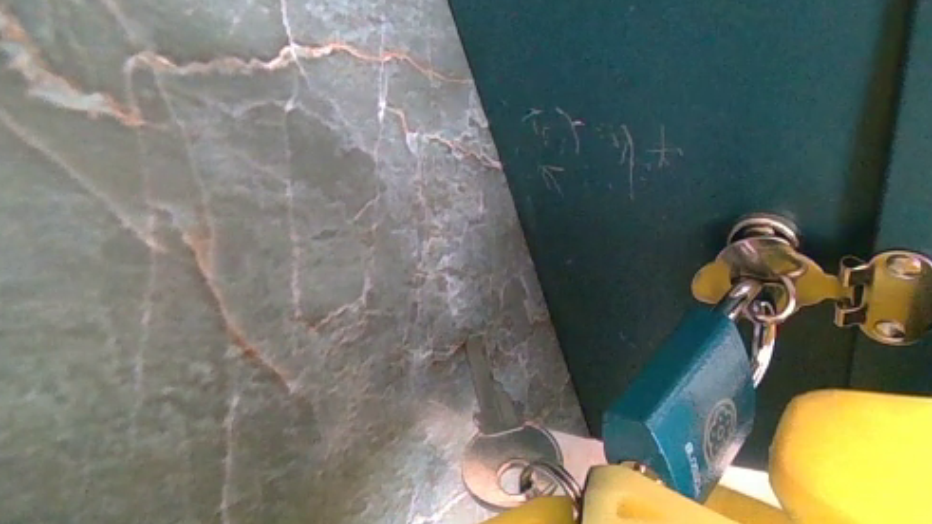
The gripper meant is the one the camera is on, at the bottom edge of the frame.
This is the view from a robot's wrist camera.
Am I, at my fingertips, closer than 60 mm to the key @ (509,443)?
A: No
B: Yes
B
